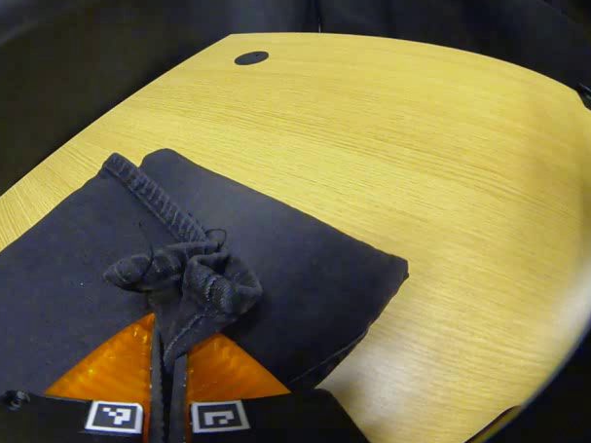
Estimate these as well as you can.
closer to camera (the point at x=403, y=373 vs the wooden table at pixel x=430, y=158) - The point at x=403, y=373
